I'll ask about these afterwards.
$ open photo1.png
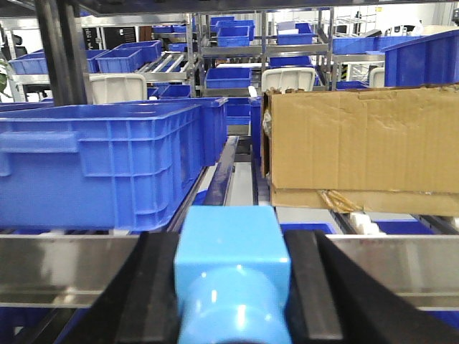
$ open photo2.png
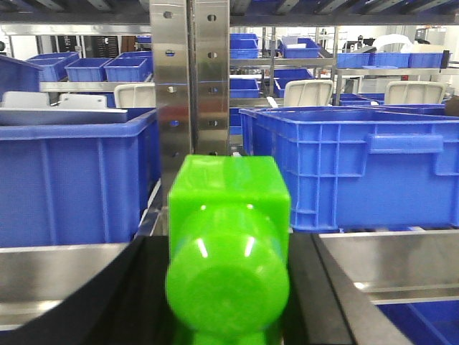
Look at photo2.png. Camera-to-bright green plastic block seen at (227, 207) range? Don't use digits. nine centimetres
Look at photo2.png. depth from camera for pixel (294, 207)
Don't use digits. fifty-two centimetres
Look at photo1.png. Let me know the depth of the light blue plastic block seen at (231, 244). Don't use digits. ten centimetres
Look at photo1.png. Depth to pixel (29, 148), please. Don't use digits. forty-seven centimetres
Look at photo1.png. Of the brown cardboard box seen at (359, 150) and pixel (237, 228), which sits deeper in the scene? the brown cardboard box seen at (359, 150)
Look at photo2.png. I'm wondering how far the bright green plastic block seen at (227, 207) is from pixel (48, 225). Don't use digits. forty-three centimetres
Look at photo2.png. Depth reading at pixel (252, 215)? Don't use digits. nine centimetres
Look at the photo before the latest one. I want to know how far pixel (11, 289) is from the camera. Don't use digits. forty centimetres
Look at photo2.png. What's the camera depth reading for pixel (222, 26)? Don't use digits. fifty-one centimetres
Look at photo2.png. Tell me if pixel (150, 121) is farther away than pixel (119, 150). yes
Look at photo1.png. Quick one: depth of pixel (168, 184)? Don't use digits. fifty-two centimetres
